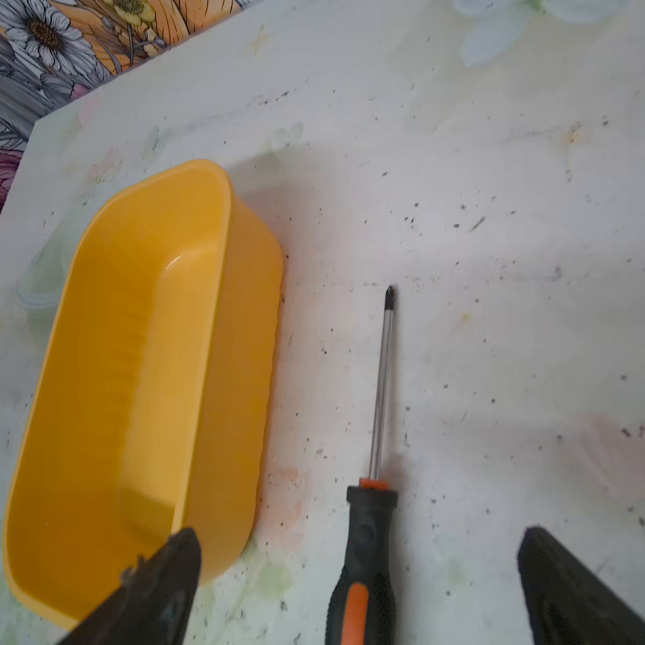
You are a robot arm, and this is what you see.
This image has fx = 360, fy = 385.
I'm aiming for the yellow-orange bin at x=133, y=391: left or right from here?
left
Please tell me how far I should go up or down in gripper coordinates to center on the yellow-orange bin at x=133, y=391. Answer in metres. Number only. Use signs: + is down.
0.081
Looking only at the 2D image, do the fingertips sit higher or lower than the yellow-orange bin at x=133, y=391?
lower
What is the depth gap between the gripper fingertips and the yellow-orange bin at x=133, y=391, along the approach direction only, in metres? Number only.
0.174
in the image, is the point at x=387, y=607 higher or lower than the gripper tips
lower
